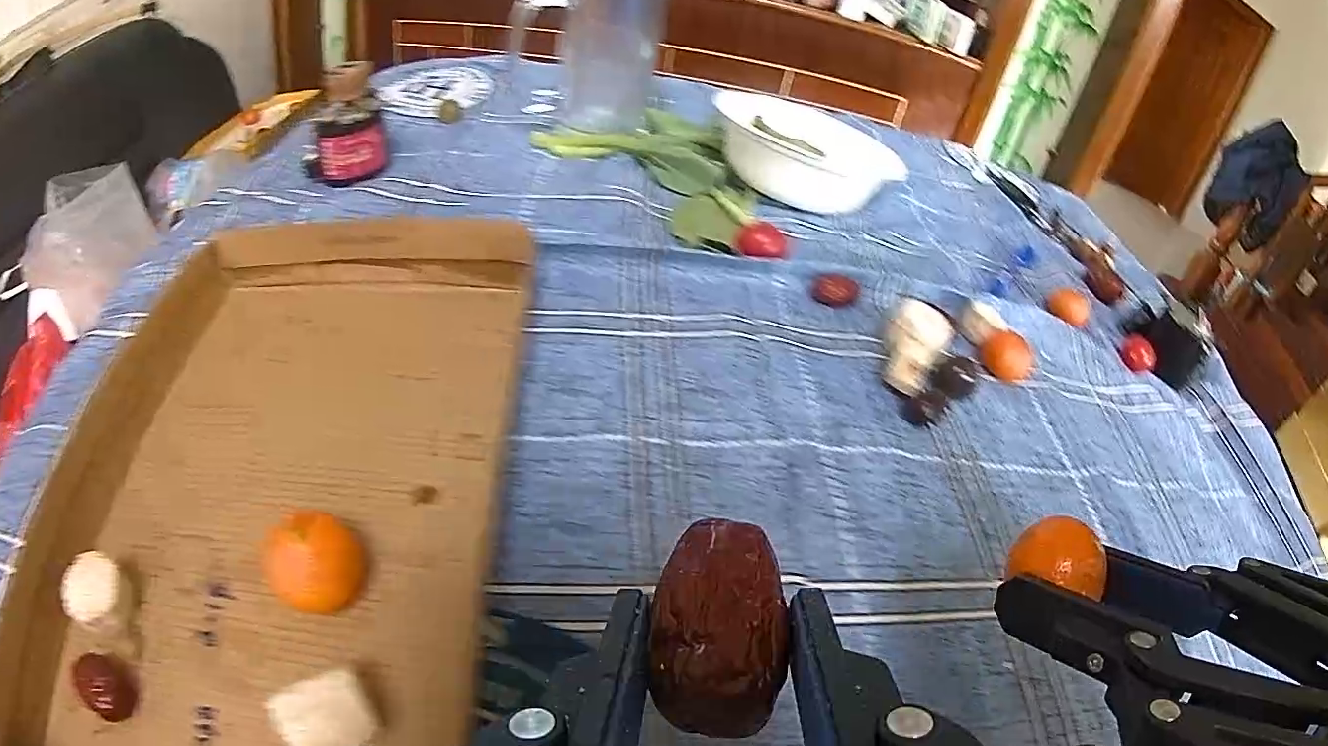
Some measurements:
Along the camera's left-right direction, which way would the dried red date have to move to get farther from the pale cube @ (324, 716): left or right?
right
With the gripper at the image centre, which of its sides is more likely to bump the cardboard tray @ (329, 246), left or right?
left
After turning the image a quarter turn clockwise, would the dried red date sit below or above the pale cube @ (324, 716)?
below
